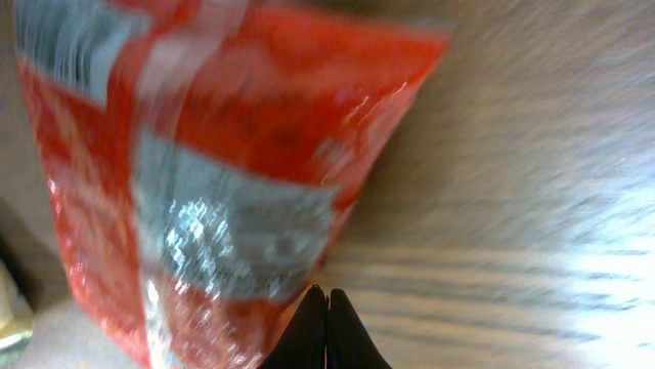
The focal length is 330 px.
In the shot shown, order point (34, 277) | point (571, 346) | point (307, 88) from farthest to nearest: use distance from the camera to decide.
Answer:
1. point (34, 277)
2. point (571, 346)
3. point (307, 88)

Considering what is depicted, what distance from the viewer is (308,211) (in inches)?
2.94

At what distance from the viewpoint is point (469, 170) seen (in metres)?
0.081

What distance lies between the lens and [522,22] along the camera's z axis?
0.216 feet

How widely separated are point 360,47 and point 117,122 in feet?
0.184

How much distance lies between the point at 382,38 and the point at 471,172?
38 millimetres

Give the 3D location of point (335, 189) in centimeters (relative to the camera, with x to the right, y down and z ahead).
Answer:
(0.2, 0.1, 7.4)

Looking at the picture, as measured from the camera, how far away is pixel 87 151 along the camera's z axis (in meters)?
0.083

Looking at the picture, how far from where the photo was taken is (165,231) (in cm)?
8.1

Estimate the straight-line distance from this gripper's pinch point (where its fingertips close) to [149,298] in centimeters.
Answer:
5.0

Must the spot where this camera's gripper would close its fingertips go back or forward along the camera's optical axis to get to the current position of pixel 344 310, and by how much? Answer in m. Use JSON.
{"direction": "back", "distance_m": 0.017}

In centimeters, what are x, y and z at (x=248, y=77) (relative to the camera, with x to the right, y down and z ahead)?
(-1.5, -2.1, 6.5)

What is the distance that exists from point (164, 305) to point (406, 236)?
2.83 inches

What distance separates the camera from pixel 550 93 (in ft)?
0.227

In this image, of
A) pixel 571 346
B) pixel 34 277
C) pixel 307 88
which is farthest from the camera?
pixel 34 277

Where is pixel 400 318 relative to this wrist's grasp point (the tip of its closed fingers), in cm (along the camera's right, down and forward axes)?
(2.5, 0.9, 1.2)

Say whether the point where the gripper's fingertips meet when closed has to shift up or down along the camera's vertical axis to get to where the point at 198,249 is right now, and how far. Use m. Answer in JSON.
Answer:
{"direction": "up", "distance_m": 0.019}

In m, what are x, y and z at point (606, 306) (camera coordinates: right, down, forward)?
(0.071, 0.031, 0.083)

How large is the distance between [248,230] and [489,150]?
59 millimetres

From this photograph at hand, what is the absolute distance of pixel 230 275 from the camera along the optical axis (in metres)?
0.082

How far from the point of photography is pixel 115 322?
11.1 centimetres

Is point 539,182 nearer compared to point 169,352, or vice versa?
point 539,182

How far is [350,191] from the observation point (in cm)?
7.7

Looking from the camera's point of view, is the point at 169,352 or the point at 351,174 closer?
the point at 351,174

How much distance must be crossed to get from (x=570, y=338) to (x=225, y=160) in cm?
10.2
